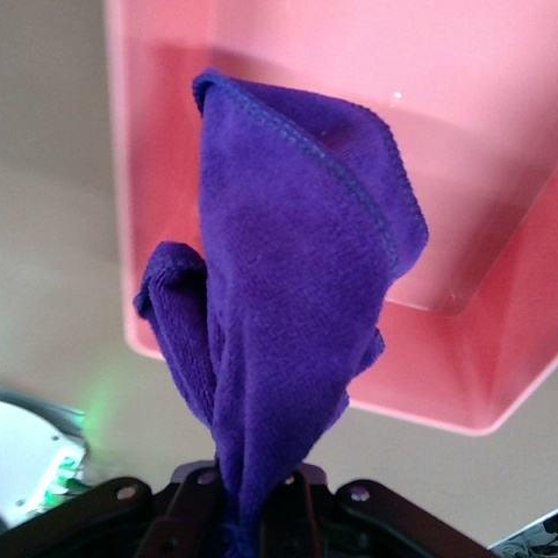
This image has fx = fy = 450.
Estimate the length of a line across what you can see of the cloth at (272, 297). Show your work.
Physical size ≈ 12.7 cm
Opposite edges: (223, 478), (328, 98)
Size in pixels = √((328 − 223)² + (478 − 98)²) = 394 px
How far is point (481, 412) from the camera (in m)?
0.294
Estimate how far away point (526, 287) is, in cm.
28.3
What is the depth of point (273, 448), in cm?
11.1
